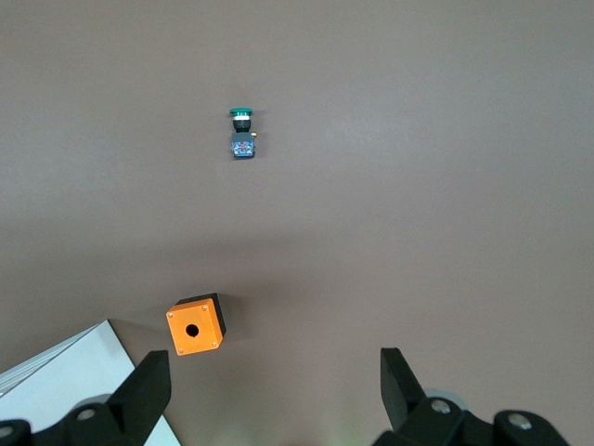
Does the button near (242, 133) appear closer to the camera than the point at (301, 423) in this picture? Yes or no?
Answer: yes
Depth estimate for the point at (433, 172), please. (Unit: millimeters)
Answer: Approximately 607 millimeters.
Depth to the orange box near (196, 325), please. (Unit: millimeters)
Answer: About 596 millimeters.
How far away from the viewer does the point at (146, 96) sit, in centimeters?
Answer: It's roughly 60.4 centimeters from the lens.
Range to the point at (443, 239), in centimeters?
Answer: 62.3 centimeters from the camera.
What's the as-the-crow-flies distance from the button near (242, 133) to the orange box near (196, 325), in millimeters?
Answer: Just about 326 millimeters.
